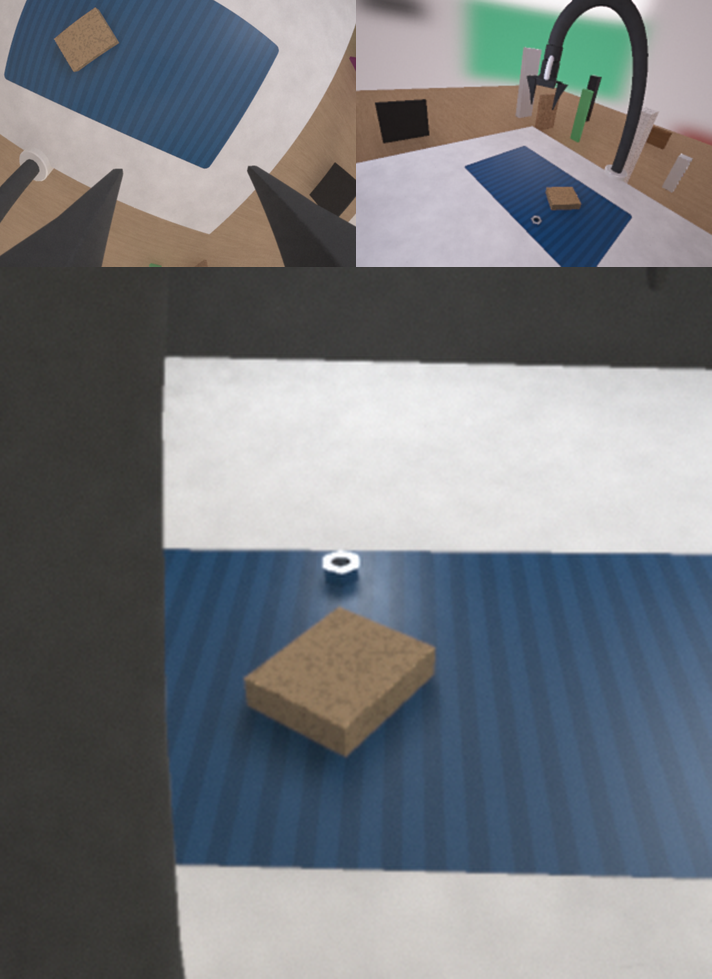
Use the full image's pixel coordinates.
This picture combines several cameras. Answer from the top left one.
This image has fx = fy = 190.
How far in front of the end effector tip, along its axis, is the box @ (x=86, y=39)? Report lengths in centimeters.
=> About 23.3 centimeters along the axis.
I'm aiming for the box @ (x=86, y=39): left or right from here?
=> Left, as far as I can tell.
